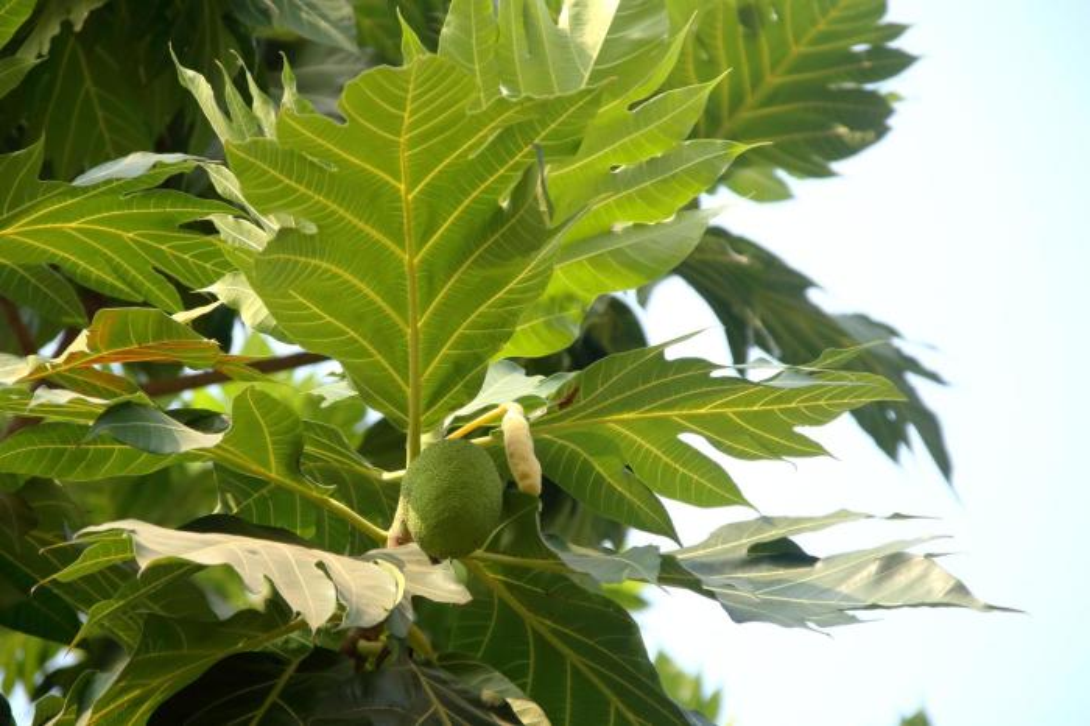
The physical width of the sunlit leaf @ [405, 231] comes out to 0.32 m.
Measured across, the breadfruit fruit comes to 0.10 m.
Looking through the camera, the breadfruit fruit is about 2.48 m away.
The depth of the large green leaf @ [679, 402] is 2.69 m.
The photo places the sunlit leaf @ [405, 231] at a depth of 2.53 m.
